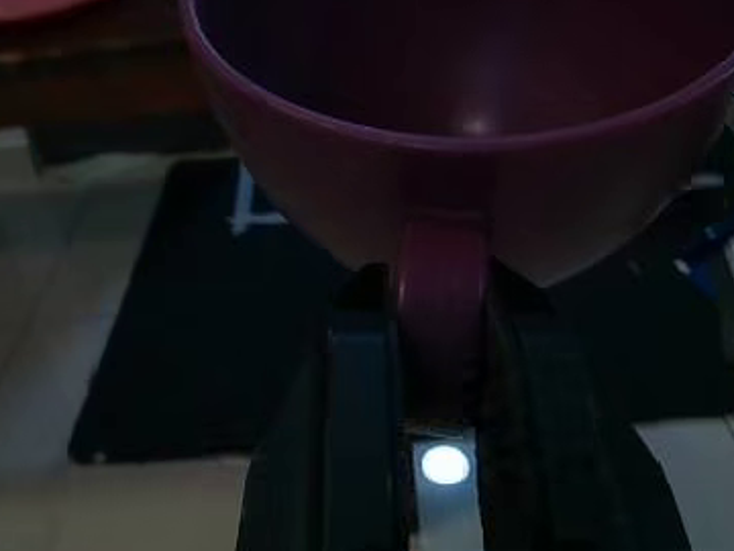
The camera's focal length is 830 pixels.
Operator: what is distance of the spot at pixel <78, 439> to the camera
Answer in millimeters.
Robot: 1190mm
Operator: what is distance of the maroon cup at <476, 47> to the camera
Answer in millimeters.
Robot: 172mm
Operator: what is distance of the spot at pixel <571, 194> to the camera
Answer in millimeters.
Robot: 103mm
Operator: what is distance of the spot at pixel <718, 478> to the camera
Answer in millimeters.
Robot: 1035mm
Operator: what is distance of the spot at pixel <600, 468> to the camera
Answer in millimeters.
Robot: 74mm
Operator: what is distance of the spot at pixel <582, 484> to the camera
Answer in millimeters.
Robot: 72mm
